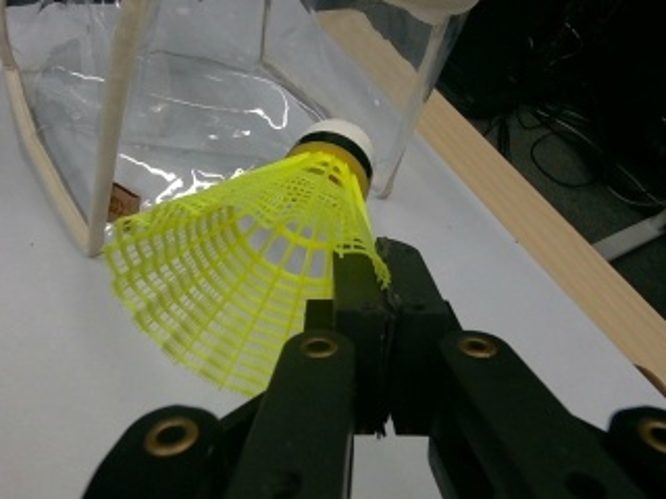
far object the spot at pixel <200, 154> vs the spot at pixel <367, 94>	spot at pixel <367, 94>
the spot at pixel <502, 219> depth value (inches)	16.5
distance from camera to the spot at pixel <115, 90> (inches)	8.5
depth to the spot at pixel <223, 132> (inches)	14.7
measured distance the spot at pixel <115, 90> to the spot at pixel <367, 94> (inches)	11.4
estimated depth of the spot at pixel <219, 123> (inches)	14.9
